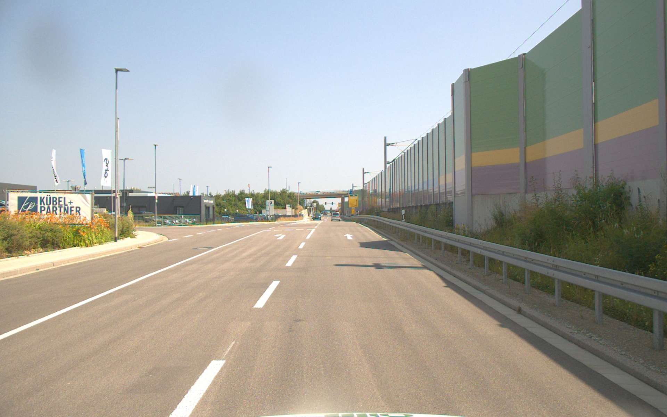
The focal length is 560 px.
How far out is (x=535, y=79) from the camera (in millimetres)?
18308

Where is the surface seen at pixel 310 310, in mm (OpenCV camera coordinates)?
(-440, 1517, 8491)

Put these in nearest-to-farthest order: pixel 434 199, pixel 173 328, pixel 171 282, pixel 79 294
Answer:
1. pixel 173 328
2. pixel 79 294
3. pixel 171 282
4. pixel 434 199

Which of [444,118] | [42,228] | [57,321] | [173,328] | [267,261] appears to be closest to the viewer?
[173,328]

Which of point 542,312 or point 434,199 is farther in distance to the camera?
point 434,199

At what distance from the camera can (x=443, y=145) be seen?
3285cm

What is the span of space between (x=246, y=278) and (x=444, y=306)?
5.05 meters

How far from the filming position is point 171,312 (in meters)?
8.44

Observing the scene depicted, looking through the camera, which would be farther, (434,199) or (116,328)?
(434,199)

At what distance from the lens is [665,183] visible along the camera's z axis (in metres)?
10.5

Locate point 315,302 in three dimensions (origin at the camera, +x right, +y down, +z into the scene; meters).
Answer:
(-0.38, 1.51, 9.06)

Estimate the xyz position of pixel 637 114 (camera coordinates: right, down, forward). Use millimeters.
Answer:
(6396, -1852, 12010)

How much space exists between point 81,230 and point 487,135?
1634 cm

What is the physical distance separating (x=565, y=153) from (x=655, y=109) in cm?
481

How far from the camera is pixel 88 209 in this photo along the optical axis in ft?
77.7

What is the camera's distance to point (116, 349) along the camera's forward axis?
248 inches

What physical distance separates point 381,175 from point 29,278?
2436 inches

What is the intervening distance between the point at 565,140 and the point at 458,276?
5819mm

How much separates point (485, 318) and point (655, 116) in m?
6.31

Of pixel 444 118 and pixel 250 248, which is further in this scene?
pixel 444 118

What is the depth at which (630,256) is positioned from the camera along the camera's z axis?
9537mm

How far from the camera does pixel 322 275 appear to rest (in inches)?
505

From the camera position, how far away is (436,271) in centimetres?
1406
